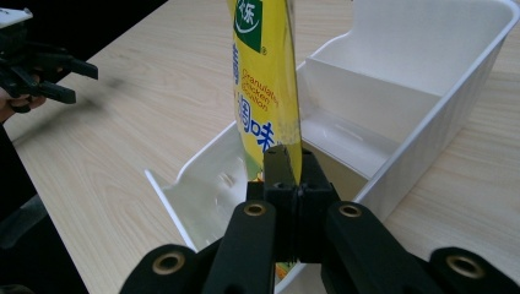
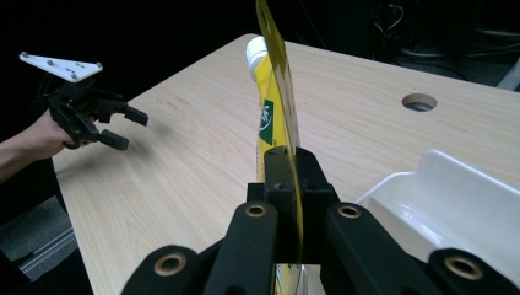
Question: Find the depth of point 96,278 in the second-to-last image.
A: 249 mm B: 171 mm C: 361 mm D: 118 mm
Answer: A: 249 mm

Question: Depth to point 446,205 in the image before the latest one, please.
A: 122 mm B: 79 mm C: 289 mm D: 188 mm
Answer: D: 188 mm

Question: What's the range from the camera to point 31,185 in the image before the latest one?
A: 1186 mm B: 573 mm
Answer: A: 1186 mm

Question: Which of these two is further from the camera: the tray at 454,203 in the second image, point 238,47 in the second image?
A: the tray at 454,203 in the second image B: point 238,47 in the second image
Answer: B: point 238,47 in the second image

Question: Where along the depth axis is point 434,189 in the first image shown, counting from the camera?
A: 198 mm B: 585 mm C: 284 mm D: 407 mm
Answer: A: 198 mm

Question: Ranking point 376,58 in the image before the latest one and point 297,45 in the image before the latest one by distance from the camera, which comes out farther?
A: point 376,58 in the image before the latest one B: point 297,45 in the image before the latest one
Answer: B: point 297,45 in the image before the latest one

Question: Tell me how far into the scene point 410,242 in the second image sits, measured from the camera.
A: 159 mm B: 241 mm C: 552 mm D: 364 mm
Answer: B: 241 mm

